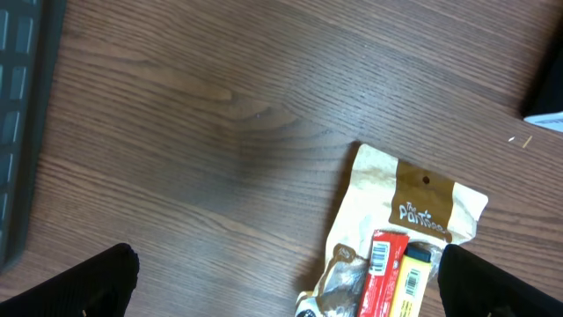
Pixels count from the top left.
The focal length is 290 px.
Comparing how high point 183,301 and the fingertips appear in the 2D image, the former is lower.
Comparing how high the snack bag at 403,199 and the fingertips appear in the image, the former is higher.
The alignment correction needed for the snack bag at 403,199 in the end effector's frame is 112 mm right and 76 mm down.
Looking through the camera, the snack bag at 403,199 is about 262 mm away.
